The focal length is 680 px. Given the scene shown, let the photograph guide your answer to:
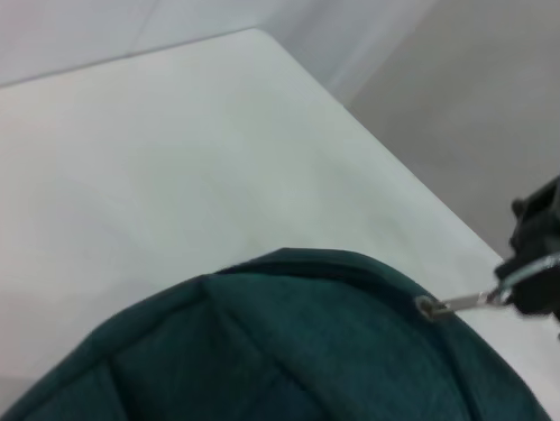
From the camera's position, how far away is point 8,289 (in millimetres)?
361

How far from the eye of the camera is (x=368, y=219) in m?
0.63

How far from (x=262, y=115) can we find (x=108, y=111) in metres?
0.17

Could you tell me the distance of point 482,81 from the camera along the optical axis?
5.282 feet

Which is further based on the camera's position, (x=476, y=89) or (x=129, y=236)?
(x=476, y=89)

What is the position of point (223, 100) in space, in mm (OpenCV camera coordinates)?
(-50, -98, 612)

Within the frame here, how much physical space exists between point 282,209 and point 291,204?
0.046 ft

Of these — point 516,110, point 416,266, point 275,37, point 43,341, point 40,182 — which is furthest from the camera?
point 516,110

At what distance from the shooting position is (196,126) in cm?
56.2

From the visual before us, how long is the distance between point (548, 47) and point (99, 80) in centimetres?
126.8

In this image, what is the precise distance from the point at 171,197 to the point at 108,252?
82mm

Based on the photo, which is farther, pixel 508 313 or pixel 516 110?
pixel 516 110

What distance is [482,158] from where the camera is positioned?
66.23 inches

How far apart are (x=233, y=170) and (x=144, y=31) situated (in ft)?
0.43

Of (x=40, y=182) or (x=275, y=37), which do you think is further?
(x=275, y=37)

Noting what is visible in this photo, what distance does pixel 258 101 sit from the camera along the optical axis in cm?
64.8

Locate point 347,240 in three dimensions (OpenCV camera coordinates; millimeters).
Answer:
(58, 26, 585)

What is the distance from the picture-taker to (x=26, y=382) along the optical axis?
0.33 metres

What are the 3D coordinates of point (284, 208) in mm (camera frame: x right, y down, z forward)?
(4, -2, 561)

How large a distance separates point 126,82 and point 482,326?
37.4 centimetres

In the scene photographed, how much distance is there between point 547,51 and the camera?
153.5 cm

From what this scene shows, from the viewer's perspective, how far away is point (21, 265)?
1.232ft

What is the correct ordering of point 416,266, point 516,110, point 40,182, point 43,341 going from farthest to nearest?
1. point 516,110
2. point 416,266
3. point 40,182
4. point 43,341
